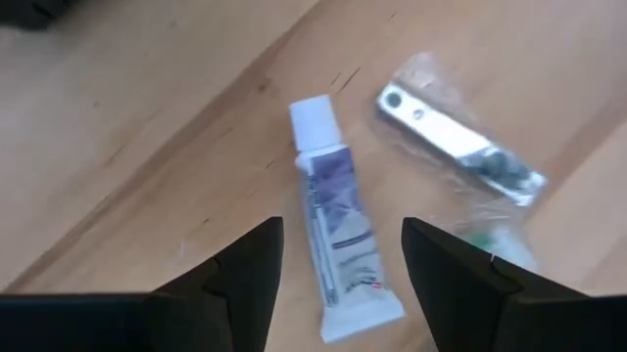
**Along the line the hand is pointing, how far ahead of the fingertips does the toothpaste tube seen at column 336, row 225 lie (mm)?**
9

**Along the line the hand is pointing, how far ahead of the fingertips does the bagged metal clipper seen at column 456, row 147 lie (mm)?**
32

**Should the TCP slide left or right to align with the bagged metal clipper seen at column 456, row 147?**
right

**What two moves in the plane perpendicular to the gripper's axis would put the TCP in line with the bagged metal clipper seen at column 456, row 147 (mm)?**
48 to the right / 23 up

